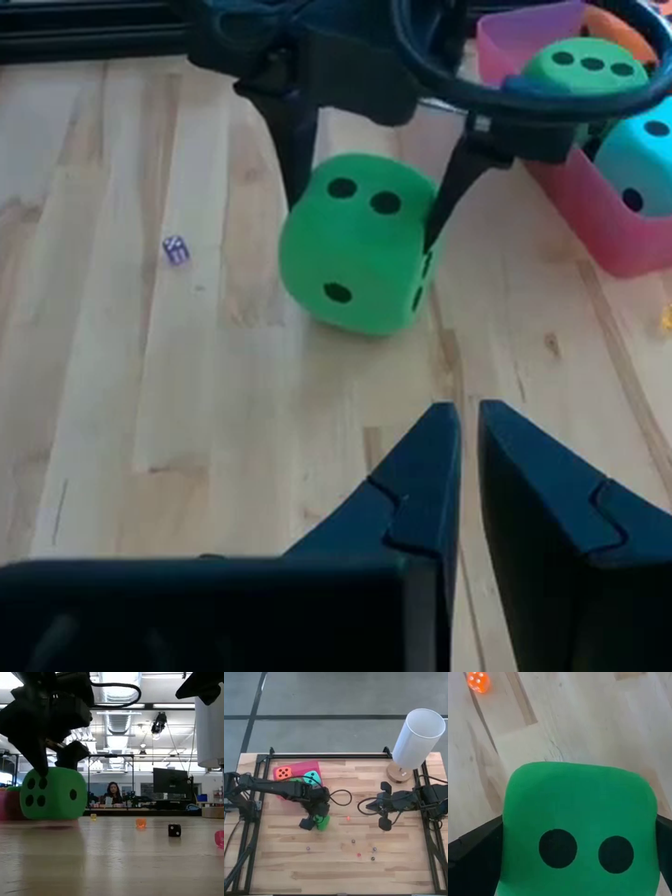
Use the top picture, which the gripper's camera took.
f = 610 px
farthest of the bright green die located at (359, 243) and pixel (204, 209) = pixel (204, 209)
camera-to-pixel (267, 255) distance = 44.5 centimeters
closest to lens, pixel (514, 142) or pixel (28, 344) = pixel (514, 142)
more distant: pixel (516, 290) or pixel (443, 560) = pixel (516, 290)
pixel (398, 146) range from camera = 50.4 centimeters
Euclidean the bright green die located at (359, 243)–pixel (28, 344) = 23.0 centimeters
